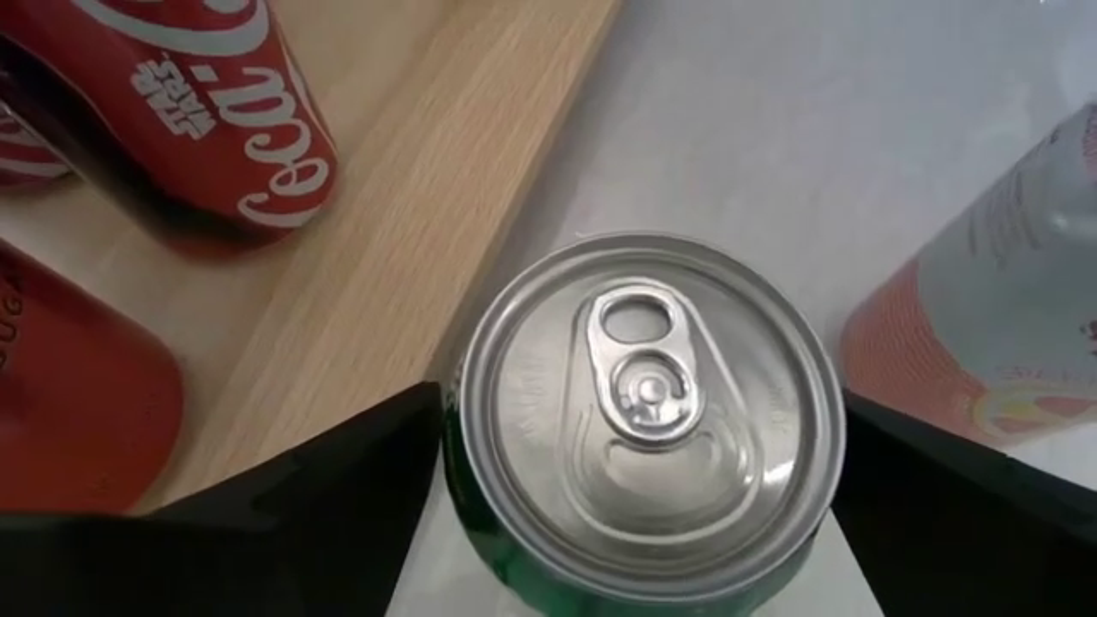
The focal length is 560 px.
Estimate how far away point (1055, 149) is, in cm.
12.1
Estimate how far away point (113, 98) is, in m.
0.11
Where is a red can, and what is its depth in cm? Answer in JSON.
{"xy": [155, 84], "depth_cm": 11.3}
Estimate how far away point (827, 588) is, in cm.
16.9
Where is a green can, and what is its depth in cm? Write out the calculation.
Pixel: (645, 422)
Edge pixels: (446, 425), (844, 425)
Apparent size = 844 - 446 = 398 px
Physical size ≈ 5.8 cm
Distance from the camera = focal length · physical size / apparent size = 560 · 5.8 / 398 = 8.2 cm
